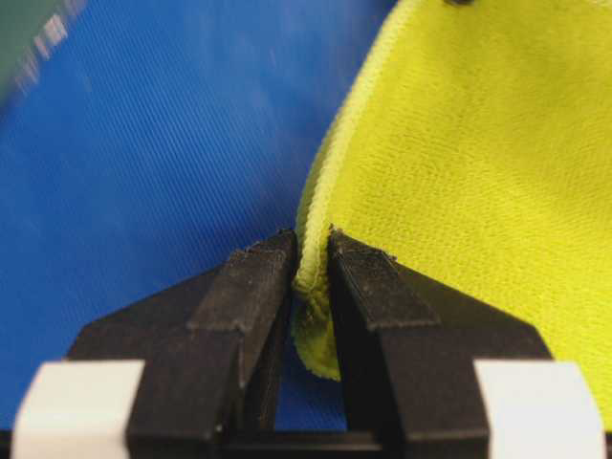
Seen from the camera, pixel (156, 244) lies at a depth of 188mm.
Seen from the camera, pixel (190, 237) lies at a depth of 187mm.
From where the picture was taken, pixel (116, 177) is about 196mm away.
The range from the camera to pixel (451, 41) is 185mm.
